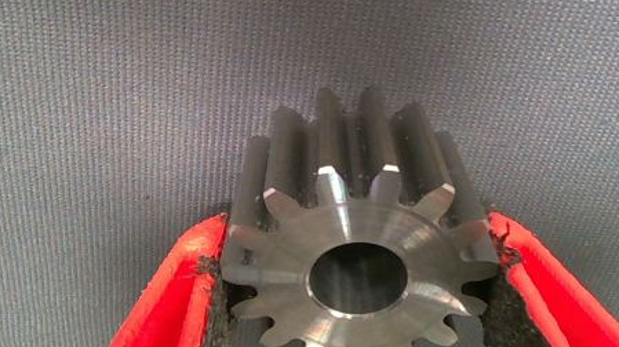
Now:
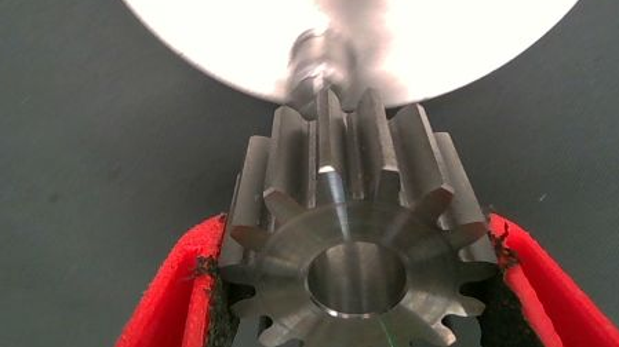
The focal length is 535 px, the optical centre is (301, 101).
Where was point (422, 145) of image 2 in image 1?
on the gripper
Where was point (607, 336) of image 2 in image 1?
on the gripper
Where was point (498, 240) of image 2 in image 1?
on the gripper
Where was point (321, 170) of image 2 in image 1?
moved
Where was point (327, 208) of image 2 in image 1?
moved
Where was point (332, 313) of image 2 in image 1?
moved
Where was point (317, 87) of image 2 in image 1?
moved
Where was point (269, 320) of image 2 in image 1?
on the gripper
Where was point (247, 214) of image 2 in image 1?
on the gripper
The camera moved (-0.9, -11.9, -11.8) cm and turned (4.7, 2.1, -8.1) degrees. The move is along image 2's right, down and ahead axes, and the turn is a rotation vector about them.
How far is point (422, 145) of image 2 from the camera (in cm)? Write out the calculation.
In image 1: it moves with the camera, so can't triangulate
Depth ≈ 8.4 cm
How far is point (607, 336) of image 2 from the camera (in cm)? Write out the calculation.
In image 1: it moves with the camera, so can't triangulate
Depth ≈ 6.5 cm
